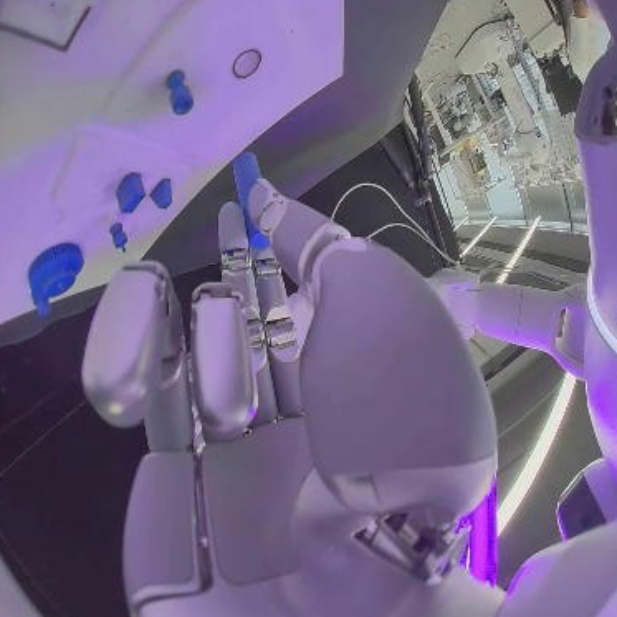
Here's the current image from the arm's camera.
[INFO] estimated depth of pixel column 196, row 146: 16.5 centimeters
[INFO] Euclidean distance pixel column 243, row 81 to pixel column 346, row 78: 14.3 centimeters
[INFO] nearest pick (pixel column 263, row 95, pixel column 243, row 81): Pixel column 243, row 81
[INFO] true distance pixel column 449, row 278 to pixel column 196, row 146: 45.3 centimeters
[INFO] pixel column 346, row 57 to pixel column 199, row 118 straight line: 15.5 centimeters
